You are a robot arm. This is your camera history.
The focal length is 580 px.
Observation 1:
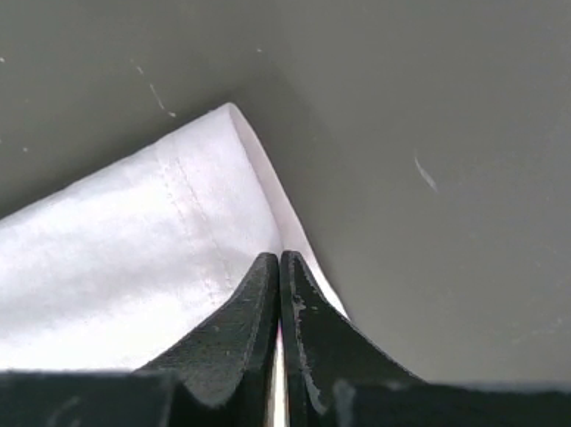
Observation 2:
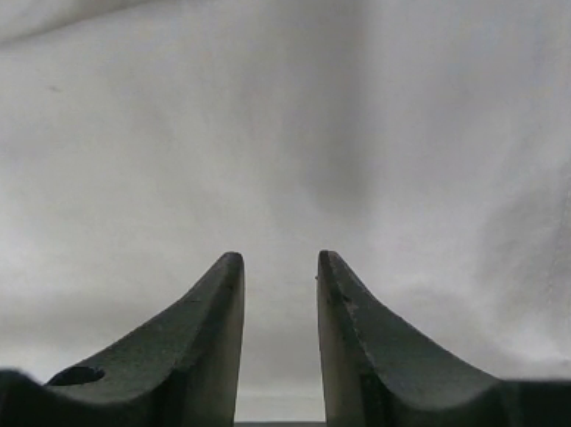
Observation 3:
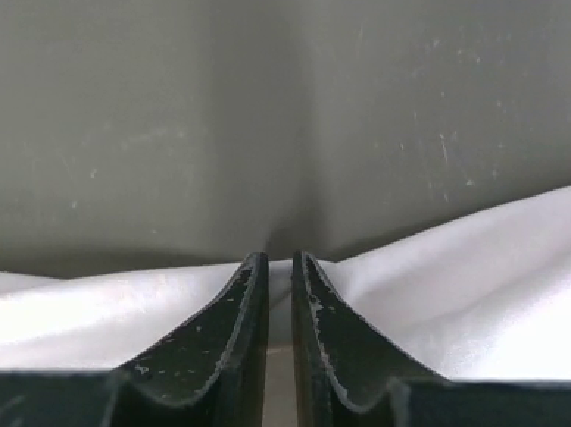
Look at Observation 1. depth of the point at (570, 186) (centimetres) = 17
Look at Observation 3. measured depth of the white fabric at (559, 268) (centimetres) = 14
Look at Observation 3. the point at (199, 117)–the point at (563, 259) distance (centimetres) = 10
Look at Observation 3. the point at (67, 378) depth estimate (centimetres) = 3
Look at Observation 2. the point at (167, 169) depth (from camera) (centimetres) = 18
